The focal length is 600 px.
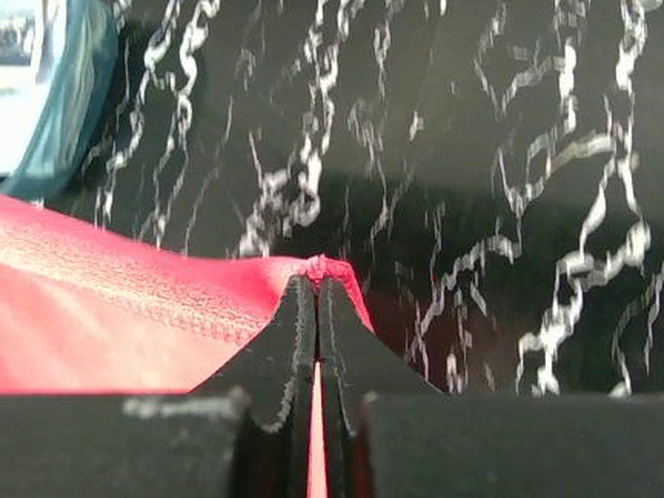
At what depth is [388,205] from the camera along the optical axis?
416 mm

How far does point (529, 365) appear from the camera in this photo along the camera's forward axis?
1.194 ft

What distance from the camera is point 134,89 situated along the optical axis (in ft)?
1.74

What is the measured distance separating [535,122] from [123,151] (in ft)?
1.13

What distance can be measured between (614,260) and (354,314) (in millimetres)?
286

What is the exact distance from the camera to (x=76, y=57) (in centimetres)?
50.7

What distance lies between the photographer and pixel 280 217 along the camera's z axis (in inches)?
17.71

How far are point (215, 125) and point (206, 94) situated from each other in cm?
3.1

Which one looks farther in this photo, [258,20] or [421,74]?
[258,20]

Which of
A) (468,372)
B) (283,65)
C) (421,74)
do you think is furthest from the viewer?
(283,65)

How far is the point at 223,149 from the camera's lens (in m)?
0.48

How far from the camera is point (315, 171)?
1.454 feet

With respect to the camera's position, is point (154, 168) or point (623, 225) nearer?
point (623, 225)

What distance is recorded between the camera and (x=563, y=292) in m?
0.36

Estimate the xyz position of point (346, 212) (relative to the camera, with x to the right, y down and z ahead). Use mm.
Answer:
(10, -26, 428)

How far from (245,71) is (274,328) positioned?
41.3cm

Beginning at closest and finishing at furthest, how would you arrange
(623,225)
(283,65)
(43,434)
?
(43,434), (623,225), (283,65)

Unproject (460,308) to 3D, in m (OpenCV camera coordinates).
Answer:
(0.081, 0.037, 0.386)

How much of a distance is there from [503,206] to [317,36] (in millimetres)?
199

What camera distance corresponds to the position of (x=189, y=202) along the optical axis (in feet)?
1.60

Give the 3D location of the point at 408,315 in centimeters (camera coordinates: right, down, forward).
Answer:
(5.0, 4.3, 39.9)

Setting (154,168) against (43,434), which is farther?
(154,168)

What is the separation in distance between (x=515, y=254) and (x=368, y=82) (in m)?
0.17
